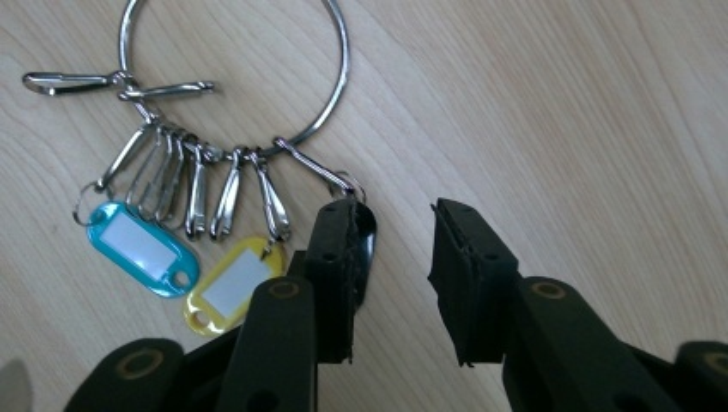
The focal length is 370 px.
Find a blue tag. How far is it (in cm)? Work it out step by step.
Location: (133, 241)
Edges: (93, 211), (191, 286)
Size in pixels = sqrt((191 - 93)^2 + (286 - 211)^2) = 123 px
True size ≈ 4.7 cm
Depth = focal length * true size / size in pixels = 370 * 4.7 / 123 = 14.1 cm
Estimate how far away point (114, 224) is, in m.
0.14
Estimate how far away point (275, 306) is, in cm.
6.5
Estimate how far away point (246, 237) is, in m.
0.15
